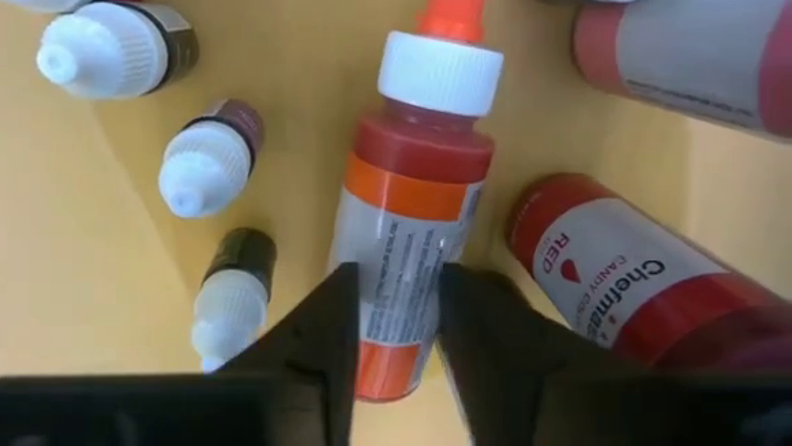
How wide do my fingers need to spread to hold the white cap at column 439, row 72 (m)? I'd say 0.014 meters.
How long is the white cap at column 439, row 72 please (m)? About 0.026 meters.
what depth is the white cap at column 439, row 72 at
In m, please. Roughly 0.091 meters from the viewpoint.
